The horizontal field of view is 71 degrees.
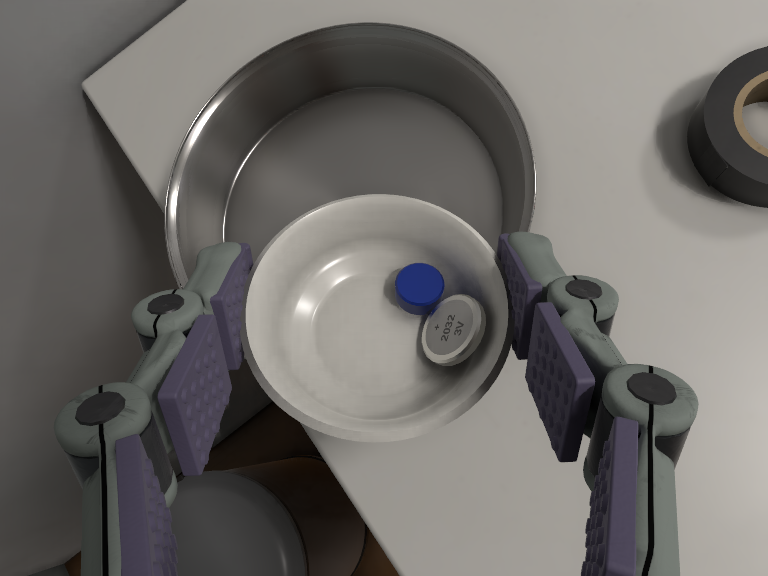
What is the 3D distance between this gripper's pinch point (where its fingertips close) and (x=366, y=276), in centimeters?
2.2

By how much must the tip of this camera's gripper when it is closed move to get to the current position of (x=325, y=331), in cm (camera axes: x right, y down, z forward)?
(-1.5, 0.9, 1.3)

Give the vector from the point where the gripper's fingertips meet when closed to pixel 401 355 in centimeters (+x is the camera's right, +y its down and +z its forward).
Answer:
(0.7, 1.5, 0.9)

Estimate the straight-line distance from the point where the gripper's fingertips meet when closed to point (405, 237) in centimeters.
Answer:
2.7

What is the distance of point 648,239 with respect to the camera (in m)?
0.225

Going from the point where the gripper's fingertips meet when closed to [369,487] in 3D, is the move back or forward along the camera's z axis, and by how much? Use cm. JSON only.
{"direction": "forward", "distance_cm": 8.3}

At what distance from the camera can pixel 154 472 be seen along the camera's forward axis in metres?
0.096

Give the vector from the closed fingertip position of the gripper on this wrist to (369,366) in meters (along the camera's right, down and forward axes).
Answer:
(-0.002, 0.018, 0.008)

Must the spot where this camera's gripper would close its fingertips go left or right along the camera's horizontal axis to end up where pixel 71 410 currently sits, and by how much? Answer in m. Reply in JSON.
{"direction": "left", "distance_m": 0.051}

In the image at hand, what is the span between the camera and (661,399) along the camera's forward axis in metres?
0.089

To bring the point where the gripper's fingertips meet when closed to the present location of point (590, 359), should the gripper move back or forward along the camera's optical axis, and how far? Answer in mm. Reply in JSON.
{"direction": "back", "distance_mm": 36}

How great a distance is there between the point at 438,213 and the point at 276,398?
6.6 centimetres

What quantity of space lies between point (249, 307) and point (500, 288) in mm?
64

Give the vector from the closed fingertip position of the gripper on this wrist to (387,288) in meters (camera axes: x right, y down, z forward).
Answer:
(0.003, -0.003, 0.019)

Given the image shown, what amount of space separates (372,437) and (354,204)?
65 mm

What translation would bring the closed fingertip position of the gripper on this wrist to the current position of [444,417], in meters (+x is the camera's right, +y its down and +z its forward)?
(0.016, 0.026, -0.017)

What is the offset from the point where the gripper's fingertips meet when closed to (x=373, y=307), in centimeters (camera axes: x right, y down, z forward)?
(-0.1, 0.2, 1.6)

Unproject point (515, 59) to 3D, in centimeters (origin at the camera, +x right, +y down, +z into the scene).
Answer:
(6.3, -10.9, 25.7)

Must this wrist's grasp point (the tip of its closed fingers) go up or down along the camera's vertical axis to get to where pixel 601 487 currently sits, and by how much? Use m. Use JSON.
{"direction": "down", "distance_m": 0.027}

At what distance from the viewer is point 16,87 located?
0.946 feet
